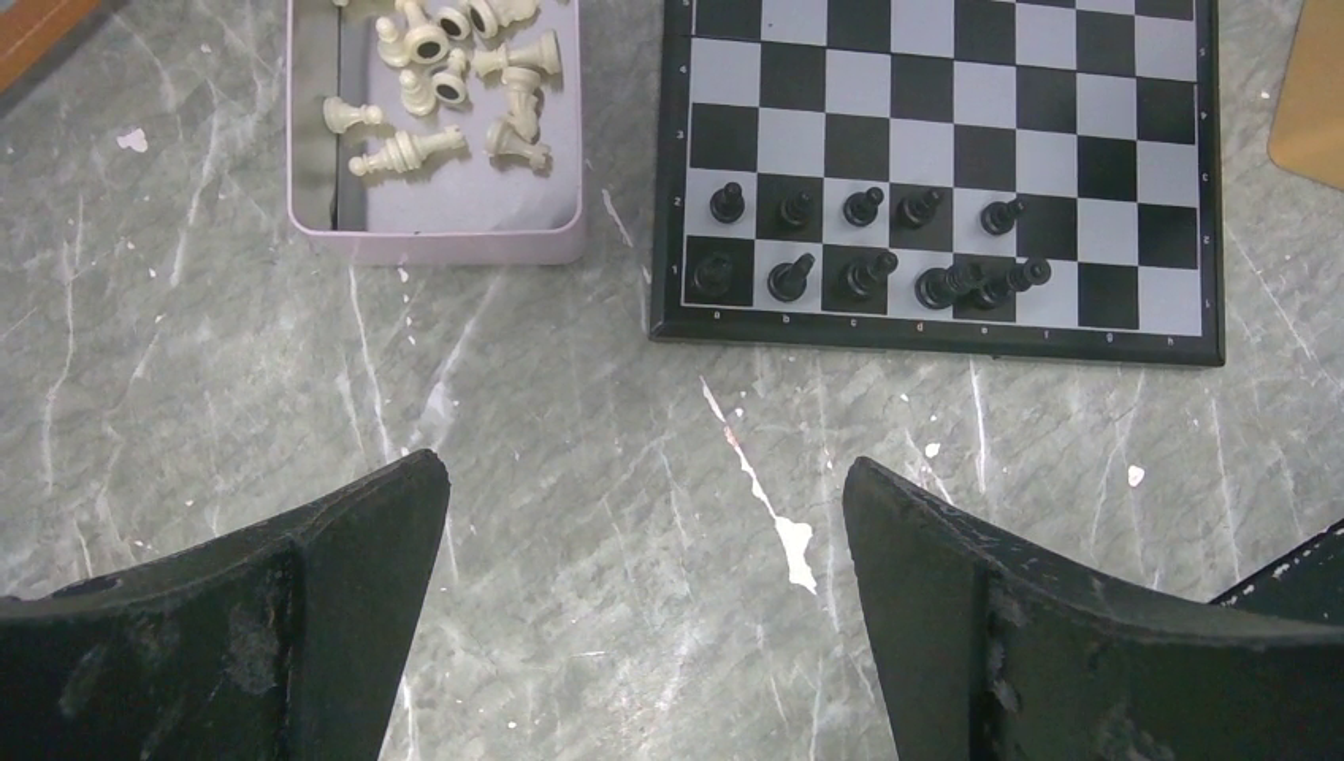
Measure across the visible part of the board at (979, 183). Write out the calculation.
Actual span: about 27.9 cm
Edges: (658, 183), (1219, 183)
Apparent span = 1219 - 658 = 561 px
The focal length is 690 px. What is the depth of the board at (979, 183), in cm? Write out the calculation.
Distance = focal length * actual span / apparent span = 690 * 27.9 / 561 = 34.3 cm
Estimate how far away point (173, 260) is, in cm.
30.7
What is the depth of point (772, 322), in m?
0.312
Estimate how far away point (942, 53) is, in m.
0.328
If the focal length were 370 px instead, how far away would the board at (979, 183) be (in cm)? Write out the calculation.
Distance = focal length * actual span / apparent span = 370 * 27.9 / 561 = 18.4 cm
